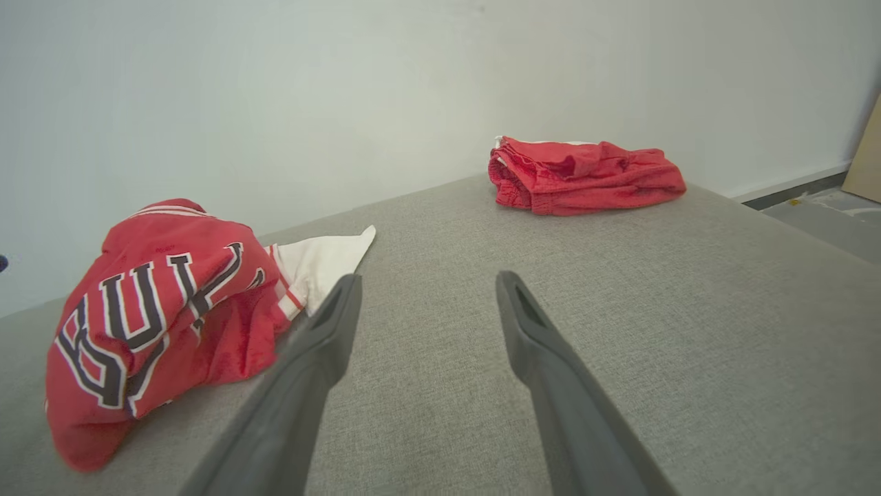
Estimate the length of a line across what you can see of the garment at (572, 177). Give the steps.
Real size ≈ 18.7 cm
Opposite edges: (489, 173), (684, 184)
Apparent size = √((684 − 489)² + (184 − 173)²) = 195 px
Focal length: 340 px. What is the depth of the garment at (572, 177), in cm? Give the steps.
Distance = focal length × real size ÷ apparent size = 340 × 18.7 ÷ 195 = 32.6 cm
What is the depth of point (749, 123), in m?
0.69
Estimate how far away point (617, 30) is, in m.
0.57
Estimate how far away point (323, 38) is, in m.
0.51
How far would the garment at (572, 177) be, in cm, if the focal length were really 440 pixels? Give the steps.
Distance = focal length × real size ÷ apparent size = 440 × 18.7 ÷ 195 = 42.2 cm
